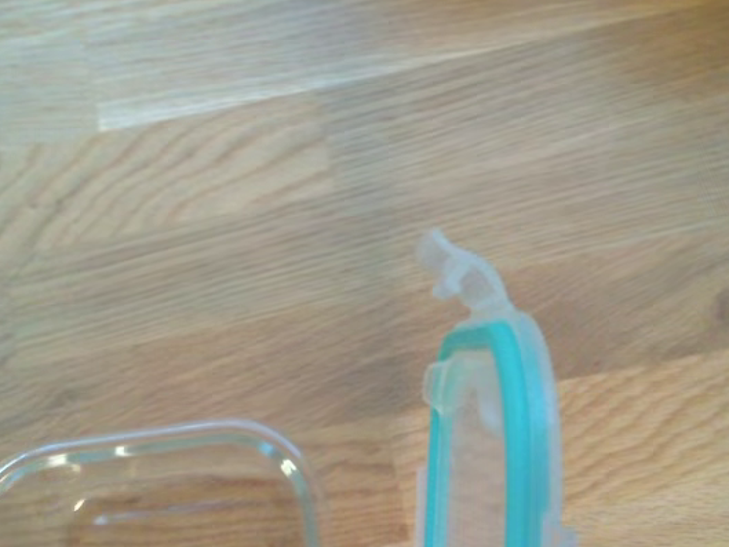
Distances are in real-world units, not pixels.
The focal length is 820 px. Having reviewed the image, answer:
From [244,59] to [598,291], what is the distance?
19.1 centimetres

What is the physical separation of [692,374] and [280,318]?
6.80 inches

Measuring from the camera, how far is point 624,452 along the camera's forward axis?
1.101 ft

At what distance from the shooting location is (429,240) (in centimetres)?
36.0

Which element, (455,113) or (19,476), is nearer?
(19,476)

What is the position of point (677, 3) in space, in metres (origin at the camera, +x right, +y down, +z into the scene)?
(0.142, -0.123, 0.382)

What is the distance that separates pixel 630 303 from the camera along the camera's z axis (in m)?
0.35

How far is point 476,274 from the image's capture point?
353 millimetres

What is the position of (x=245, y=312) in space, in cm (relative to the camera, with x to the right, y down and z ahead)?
(-5.1, 1.7, 35.7)

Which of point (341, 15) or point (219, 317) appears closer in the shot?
point (219, 317)

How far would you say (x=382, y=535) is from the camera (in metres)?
0.33

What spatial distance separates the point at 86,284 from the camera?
362mm

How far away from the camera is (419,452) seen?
34.0cm

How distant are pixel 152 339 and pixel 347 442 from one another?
95 millimetres

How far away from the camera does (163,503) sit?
0.34m

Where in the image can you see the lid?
(499,476)

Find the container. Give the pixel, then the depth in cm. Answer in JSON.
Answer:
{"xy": [139, 522], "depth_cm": 33.7}

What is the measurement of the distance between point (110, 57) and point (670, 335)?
0.917 feet
